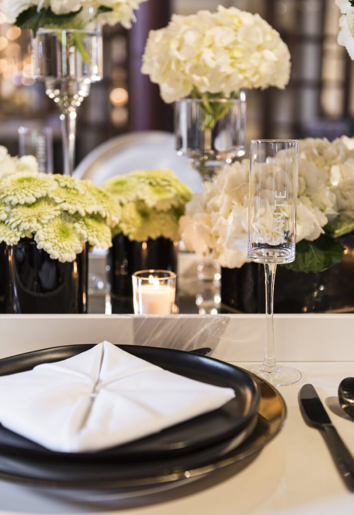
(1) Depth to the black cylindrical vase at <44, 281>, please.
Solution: 119 cm
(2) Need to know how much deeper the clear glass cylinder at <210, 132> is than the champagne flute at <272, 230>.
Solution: 38 cm
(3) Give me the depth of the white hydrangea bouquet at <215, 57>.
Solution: 138 cm
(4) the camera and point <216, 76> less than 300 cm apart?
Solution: yes
